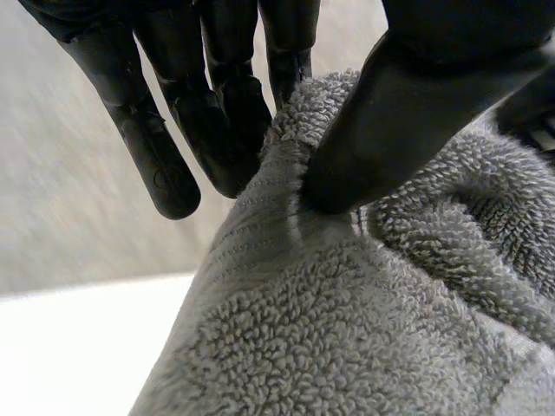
quick q: the point at <201, 237> farther from cam than the point at <21, 103>? Reply YES or NO.
YES

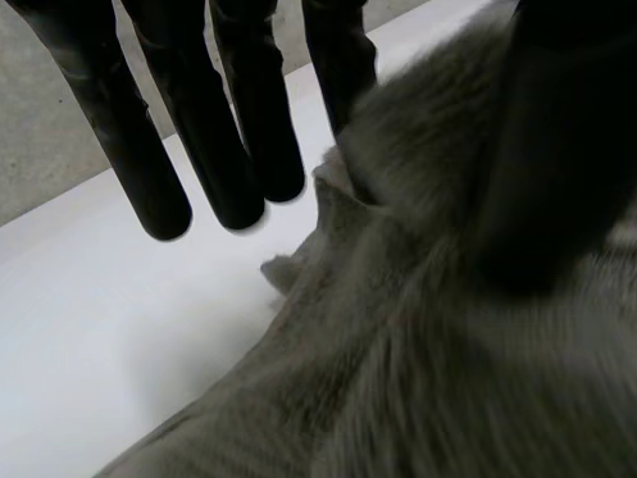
quick q: the point at <53, 415> farther from cam than the point at <31, 250>? Reply YES or NO.
NO

